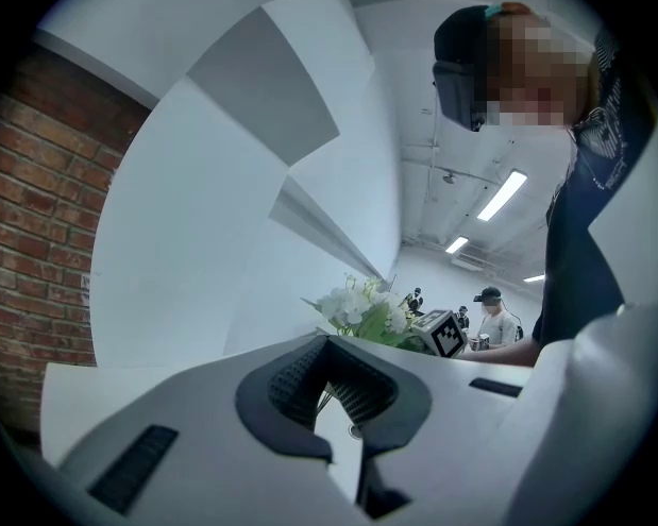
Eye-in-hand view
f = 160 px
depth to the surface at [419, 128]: 145 cm
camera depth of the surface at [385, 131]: 127 cm
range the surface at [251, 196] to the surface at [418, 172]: 273 cm
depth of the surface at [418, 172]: 220 cm
